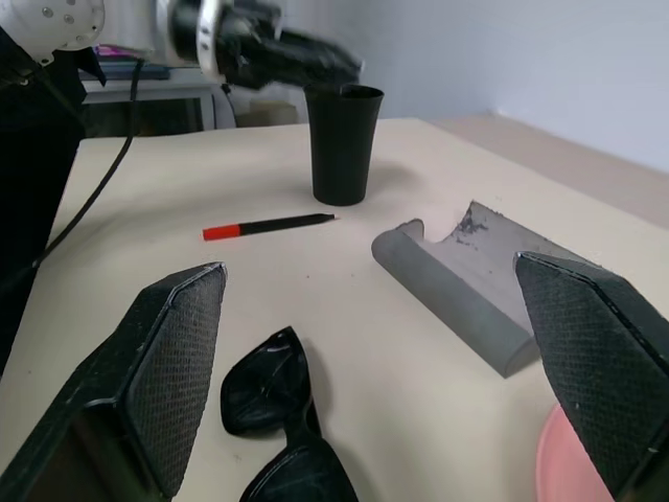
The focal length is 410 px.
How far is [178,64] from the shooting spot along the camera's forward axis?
12.25 inches

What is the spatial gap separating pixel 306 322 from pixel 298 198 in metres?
0.206

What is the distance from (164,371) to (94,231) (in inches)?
14.68

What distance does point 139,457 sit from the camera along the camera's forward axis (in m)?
0.060

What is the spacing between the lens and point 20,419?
0.721 ft

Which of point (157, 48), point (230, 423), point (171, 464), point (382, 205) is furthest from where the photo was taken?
point (382, 205)

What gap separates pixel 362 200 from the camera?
45.2 cm

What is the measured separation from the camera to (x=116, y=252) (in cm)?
35.4

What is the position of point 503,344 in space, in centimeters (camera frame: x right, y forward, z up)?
(10.8, 25.2, -5.9)

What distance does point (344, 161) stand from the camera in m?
0.409

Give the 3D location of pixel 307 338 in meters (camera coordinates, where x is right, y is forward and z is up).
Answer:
(-0.015, 0.275, -0.060)

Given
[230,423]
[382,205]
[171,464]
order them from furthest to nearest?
[382,205] > [230,423] > [171,464]

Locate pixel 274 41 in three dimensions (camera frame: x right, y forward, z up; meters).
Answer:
(-0.041, 0.294, 0.152)

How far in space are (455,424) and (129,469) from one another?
0.201 meters

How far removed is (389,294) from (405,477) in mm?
145

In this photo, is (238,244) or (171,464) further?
(238,244)

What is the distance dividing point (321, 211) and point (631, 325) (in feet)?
1.241

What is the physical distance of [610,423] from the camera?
0.219ft

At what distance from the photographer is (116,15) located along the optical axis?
276 millimetres

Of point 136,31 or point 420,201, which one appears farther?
point 420,201

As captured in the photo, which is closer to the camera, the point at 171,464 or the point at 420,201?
the point at 171,464

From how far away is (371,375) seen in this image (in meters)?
0.251

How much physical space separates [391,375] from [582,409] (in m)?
0.185
